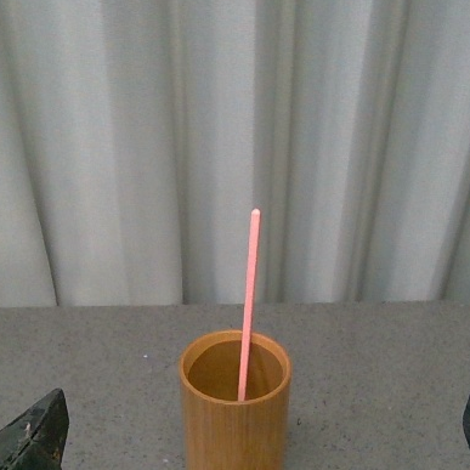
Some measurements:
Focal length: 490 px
[request] How much approach distance remains between the fingertips and the cup in millimetres?
[reply] 158
[request] Wrist camera view: which way, up or down, to aim the gripper at the cup?
[reply] down
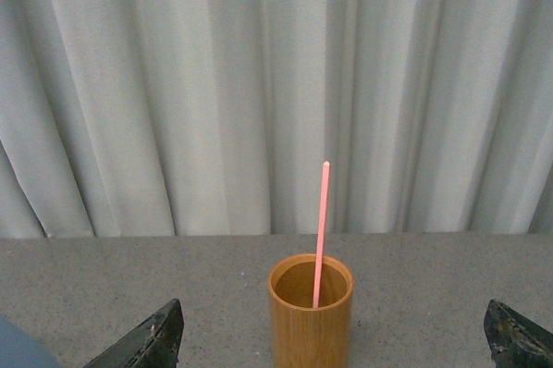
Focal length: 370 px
[request] How much approach distance remains between the fingertips and the cup in millimetres?
[reply] 157
[request] Wrist camera view: which way, up or down, to aim the gripper at the cup?
[reply] down
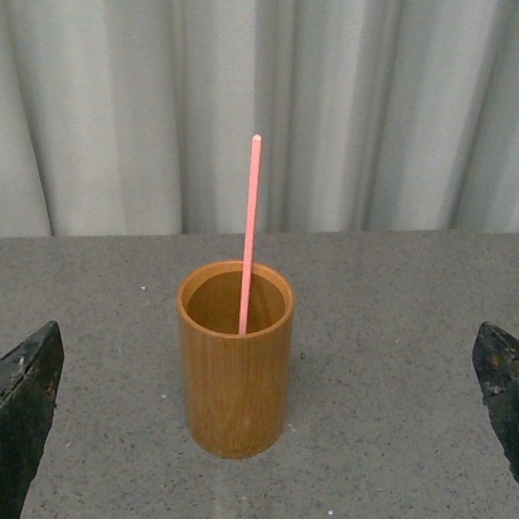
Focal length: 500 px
[request] How much approach distance remains between the fingertips and the cup at column 234, row 373 in millimetres?
[reply] 157
[request] Wrist camera view: which way, up or down, to aim the gripper at the cup at column 234, row 373?
[reply] down
